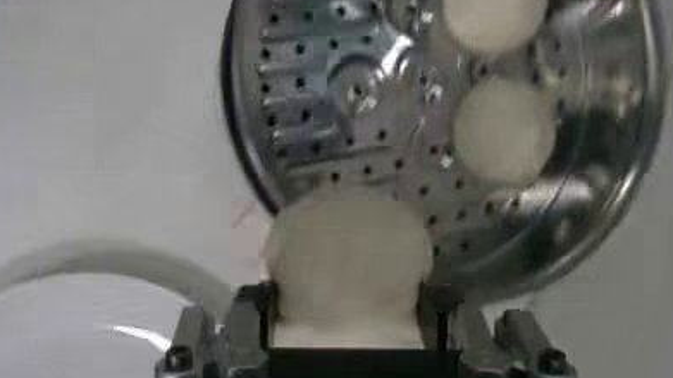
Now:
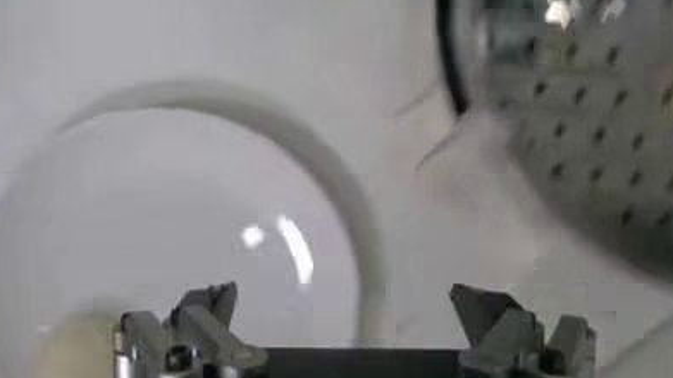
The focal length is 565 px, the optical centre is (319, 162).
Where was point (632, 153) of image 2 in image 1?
[422, 203]
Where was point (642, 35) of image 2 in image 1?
[398, 113]
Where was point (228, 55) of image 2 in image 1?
[79, 211]
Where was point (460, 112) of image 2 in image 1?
[275, 212]
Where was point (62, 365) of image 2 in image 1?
out of view
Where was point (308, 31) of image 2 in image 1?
[147, 170]
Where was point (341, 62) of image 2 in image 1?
[184, 188]
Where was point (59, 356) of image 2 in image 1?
out of view
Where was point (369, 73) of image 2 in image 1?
[210, 189]
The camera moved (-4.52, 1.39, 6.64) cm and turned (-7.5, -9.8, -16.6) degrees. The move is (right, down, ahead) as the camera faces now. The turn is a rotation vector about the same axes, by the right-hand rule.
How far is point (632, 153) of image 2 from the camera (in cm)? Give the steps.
Match in image 1: (422, 203)
Lens distortion: small
With the camera's turn undone = (422, 203) rotated by (7.5, 9.8, 16.6) degrees = (518, 173)
Parallax in x = 518 − 632 = -114 px
Pixels from centre = 518 − 319 = 199 px
Depth = (focal length × move right − pixels from centre × move ahead) ÷ parallax = (565 × (-4.52) − 199 × 6.64) ÷ (-114) = (-2553.8 − 1321.36) ÷ (-114) = -3875.16 ÷ (-114) = 34.0 cm
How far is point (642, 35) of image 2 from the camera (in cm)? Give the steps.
Match in image 1: (398, 113)
Lens distortion: small
With the camera's turn undone = (398, 113) rotated by (7.5, 9.8, 16.6) degrees = (524, 75)
Parallax in x = 524 − 642 = -118 px
Pixels from centre = 524 − 319 = 205 px
Depth = (focal length × move right − pixels from centre × move ahead) ÷ parallax = (565 × (-4.52) − 205 × 6.64) ÷ (-118) = (-2553.8 − 1361.2) ÷ (-118) = -3915 ÷ (-118) = 33.2 cm
